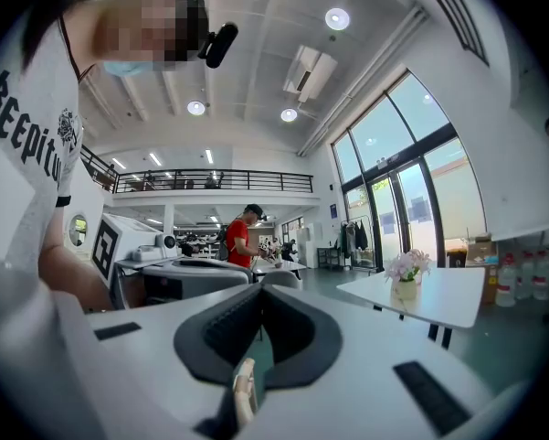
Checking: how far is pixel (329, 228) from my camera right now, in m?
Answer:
The distance from the camera to pixel (329, 228) comes out to 4.57 m.
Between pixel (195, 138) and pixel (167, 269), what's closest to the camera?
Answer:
Of pixel (195, 138) and pixel (167, 269), the camera is closer to pixel (167, 269).
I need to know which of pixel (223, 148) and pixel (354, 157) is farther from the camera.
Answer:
Of pixel (223, 148) and pixel (354, 157), the one farther from the camera is pixel (223, 148).
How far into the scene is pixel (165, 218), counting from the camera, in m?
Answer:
The estimated depth of pixel (165, 218) from the camera is 3.50 m.
